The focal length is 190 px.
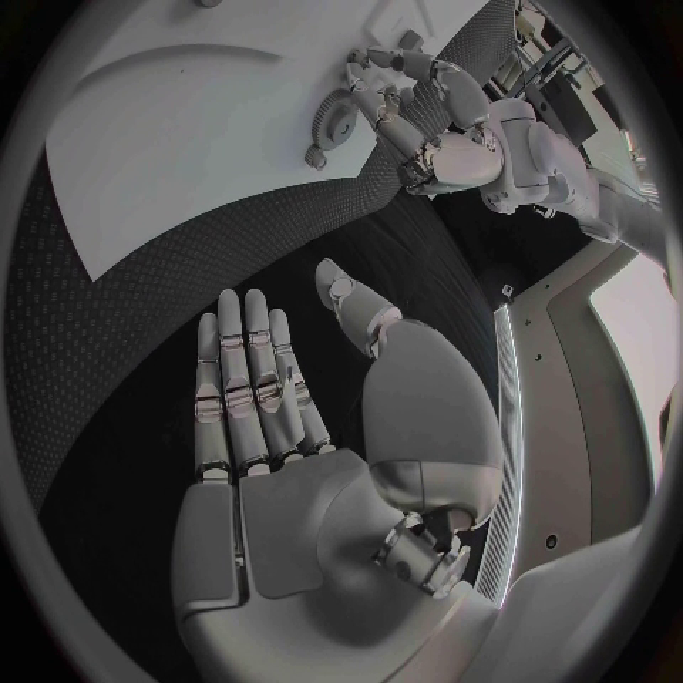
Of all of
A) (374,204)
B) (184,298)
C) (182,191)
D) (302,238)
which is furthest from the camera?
(374,204)

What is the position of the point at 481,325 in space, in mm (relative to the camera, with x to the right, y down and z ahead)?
(1435, -117, 1565)

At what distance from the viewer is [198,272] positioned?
0.599 ft

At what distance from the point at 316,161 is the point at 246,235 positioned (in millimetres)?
113

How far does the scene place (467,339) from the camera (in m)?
1.348

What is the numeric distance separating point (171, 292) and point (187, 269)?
2.8 centimetres

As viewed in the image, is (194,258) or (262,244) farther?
(262,244)

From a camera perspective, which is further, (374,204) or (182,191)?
(374,204)

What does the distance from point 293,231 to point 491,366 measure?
189.4 cm

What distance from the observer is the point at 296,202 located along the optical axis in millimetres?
247

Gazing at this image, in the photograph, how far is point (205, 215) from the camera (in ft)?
0.465

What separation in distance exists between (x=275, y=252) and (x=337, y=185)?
146 millimetres

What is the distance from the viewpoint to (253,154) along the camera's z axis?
128 millimetres

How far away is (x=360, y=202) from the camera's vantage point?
0.439m

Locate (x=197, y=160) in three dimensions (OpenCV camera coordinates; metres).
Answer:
(-0.100, -0.104, 0.091)

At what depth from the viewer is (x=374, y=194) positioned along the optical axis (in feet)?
1.512

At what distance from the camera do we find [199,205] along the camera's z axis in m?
0.122

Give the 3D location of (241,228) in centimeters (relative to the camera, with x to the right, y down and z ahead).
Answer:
(-11.4, -10.7, 19.7)

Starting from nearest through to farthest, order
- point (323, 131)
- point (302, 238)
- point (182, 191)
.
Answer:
point (182, 191)
point (323, 131)
point (302, 238)

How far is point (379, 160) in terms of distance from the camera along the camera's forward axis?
32.0cm

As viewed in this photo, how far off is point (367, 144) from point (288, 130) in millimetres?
174

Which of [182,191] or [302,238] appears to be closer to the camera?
[182,191]

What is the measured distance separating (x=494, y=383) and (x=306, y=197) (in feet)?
6.109
